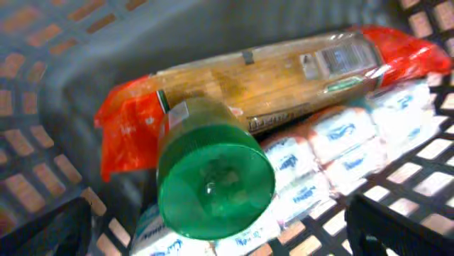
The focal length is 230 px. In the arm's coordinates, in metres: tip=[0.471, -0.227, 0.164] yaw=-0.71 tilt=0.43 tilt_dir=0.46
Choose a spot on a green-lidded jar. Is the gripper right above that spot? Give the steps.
Green-lidded jar: at (212, 177)
Where the gripper would land: (221, 201)
Offset right in the image ≈ -0.005 m
Offset up in the image ≈ 0.012 m
Image right, in the arm's axes = (cos(yaw), sin(yaw)) = (cos(-0.71), sin(-0.71)) = (0.758, -0.652)
Image up, in the arm's axes = (-sin(yaw), cos(yaw)) = (0.652, 0.758)
Move = offset right × image right + offset up × image up = -0.005 × (0.758, -0.652) + 0.012 × (0.652, 0.758) = (0.004, 0.012) m
Goal = tip + move = (0.471, -0.227) + (0.004, 0.012) = (0.475, -0.215) m
Distance to move = √(0.004² + 0.012²) = 0.013 m
Lined up (within 0.02 m)? 0.013 < 0.02, so yes
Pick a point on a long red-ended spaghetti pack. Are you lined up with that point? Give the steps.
Long red-ended spaghetti pack: at (269, 71)
Where the gripper would land: (221, 201)
Offset right in the image ≈ 0.051 m
Offset up in the image ≈ 0.076 m
Image right, in the arm's axes = (cos(yaw), sin(yaw)) = (cos(-0.71), sin(-0.71)) = (0.758, -0.652)
Image up, in the arm's axes = (-sin(yaw), cos(yaw)) = (0.652, 0.758)
Move = offset right × image right + offset up × image up = 0.051 × (0.758, -0.652) + 0.076 × (0.652, 0.758) = (0.088, 0.024) m
Goal = tip + move = (0.471, -0.227) + (0.088, 0.024) = (0.559, -0.203) m
Distance to move = √(0.088² + 0.024²) = 0.091 m
Lined up (within 0.02 m)? 0.091 ≥ 0.02, so no
